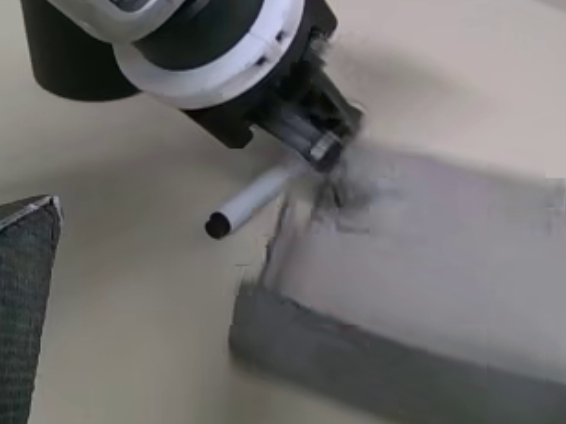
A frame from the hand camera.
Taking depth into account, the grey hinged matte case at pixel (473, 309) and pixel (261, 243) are 7 centimeters apart.
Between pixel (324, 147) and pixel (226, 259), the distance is 6 centimeters.
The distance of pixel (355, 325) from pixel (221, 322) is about 4 centimeters.
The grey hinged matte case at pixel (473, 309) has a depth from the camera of 24 centimeters.
